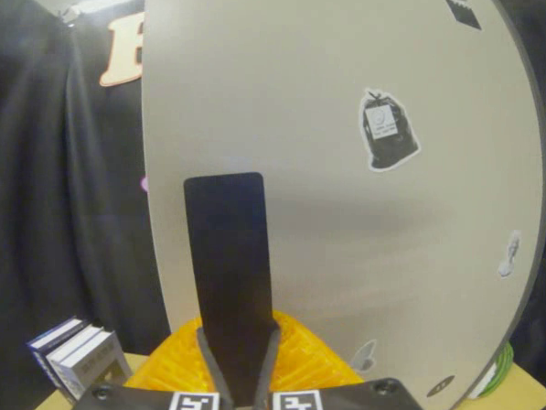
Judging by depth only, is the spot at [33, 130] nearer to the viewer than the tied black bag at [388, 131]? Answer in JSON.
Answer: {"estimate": false}
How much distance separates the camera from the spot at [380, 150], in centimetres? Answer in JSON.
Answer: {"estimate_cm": 16.7}
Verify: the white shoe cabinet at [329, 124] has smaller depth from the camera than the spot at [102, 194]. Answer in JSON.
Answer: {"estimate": true}
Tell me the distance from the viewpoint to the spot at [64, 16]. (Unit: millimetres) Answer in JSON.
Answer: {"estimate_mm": 649}
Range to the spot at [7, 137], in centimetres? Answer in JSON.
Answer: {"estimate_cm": 43.8}
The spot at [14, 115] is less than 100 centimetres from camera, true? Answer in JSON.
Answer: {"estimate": true}
